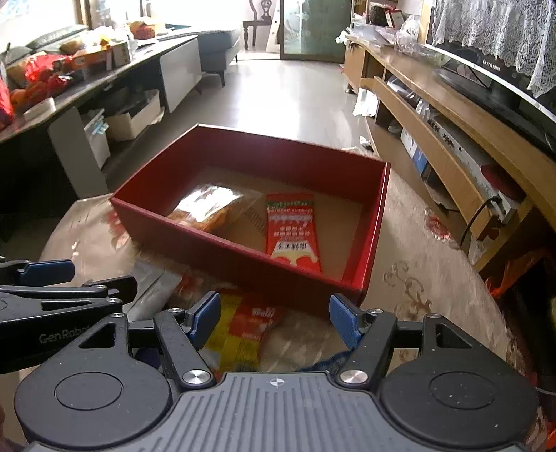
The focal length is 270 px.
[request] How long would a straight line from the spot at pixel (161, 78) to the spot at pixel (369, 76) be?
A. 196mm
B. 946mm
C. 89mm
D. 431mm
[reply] B
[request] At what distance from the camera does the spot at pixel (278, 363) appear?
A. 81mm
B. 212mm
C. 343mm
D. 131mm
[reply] B
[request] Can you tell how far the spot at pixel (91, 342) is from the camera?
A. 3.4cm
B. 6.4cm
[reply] B
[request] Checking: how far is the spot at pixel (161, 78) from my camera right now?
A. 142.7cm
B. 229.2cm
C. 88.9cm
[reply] C
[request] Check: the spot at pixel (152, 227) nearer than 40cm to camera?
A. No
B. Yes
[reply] B
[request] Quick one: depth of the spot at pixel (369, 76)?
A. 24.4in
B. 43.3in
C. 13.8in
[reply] B
